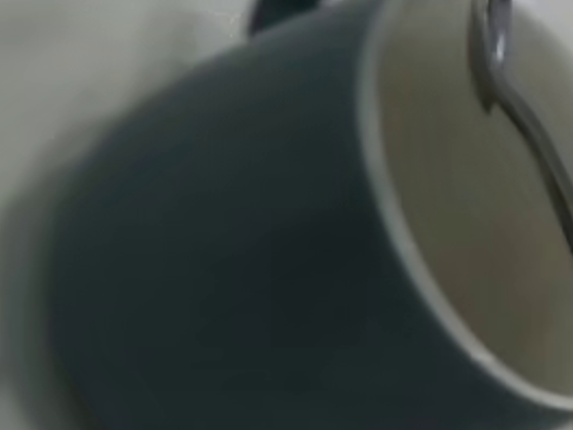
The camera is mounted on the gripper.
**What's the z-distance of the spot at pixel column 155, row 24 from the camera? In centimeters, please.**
31.4 cm.

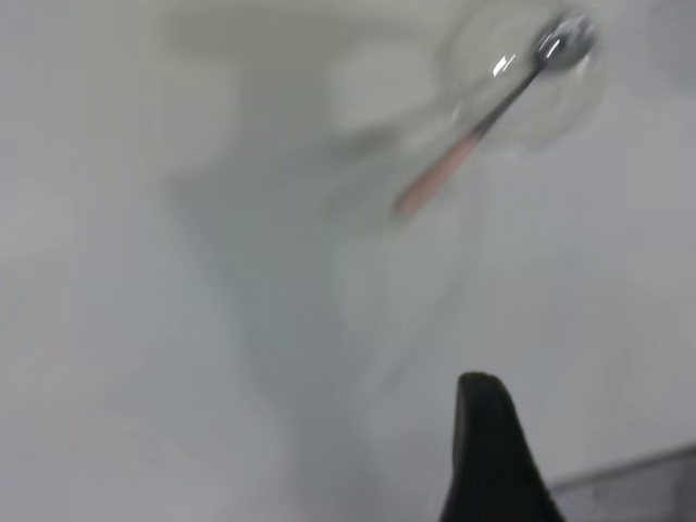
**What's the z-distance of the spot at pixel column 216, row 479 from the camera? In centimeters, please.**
45.3 cm.

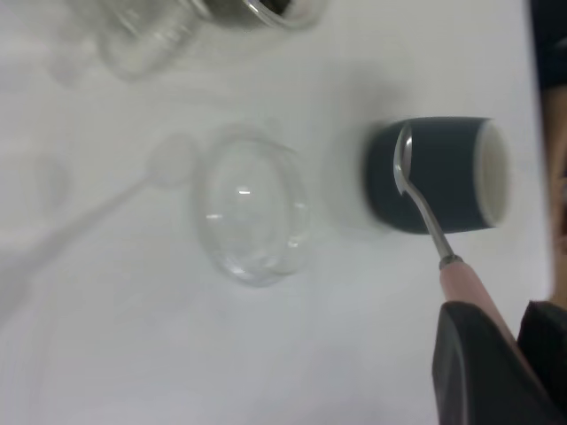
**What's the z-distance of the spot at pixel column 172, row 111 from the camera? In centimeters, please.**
27.7 cm.

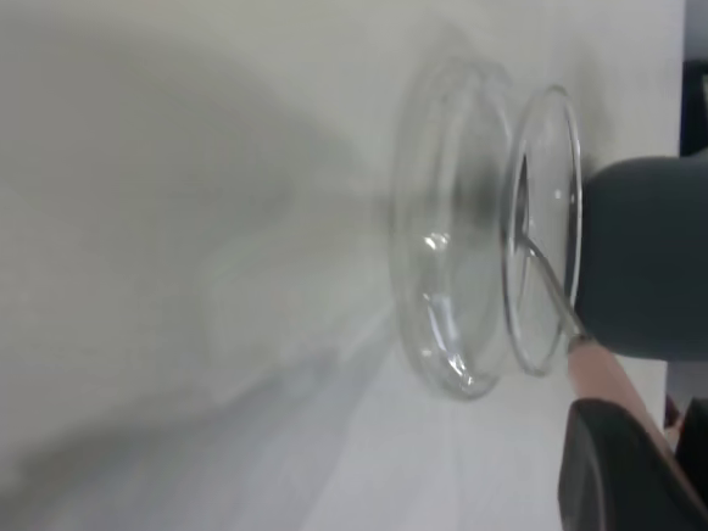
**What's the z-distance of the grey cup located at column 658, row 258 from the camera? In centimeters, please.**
30.7 cm.

